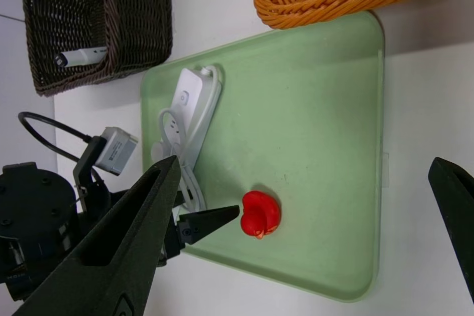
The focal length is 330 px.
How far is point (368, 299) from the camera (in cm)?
30.2
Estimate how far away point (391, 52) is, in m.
0.276
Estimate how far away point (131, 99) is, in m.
0.548
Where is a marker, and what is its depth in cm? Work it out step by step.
Pixel: (80, 55)
Edges: (53, 60), (105, 54)
Apparent span = √((105 − 53)² + (60 − 54)²) = 52 px
Real span ≈ 6.0 cm
Depth = focal length × real span ÷ apparent span = 330 × 6.0 ÷ 52 = 38.1 cm
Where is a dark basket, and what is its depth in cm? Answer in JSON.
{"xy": [122, 45], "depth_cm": 38.6}
